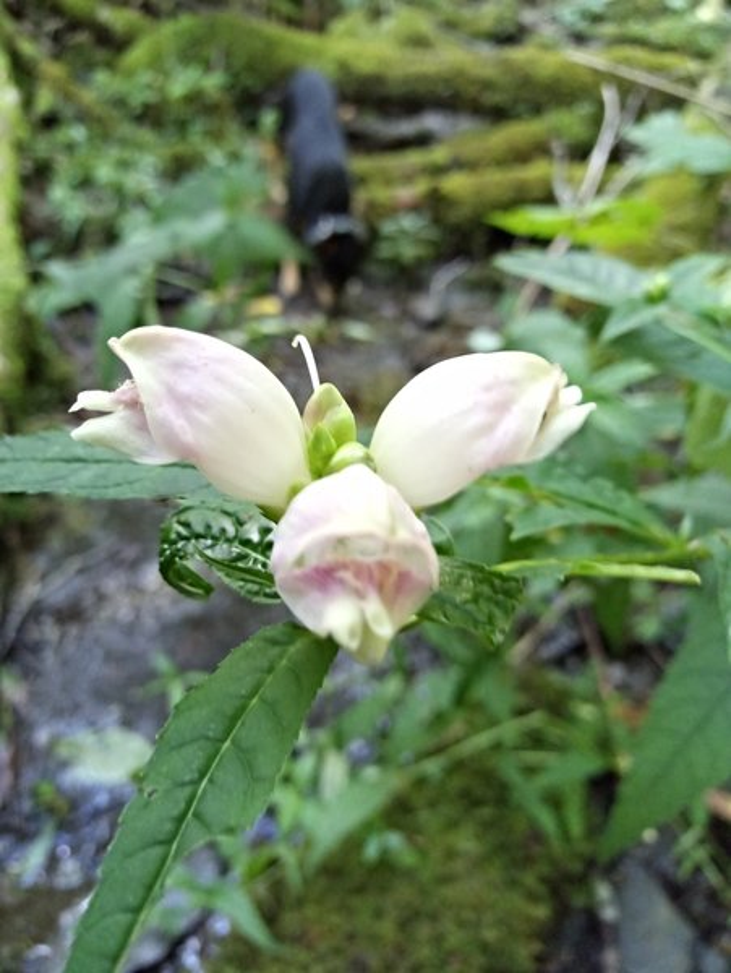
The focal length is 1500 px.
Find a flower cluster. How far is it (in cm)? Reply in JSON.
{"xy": [324, 462], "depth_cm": 19.1}
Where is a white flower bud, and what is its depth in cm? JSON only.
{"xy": [201, 414], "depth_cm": 18.5}
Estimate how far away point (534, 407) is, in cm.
18.6
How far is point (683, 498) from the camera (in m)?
0.260
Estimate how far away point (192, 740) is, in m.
0.176
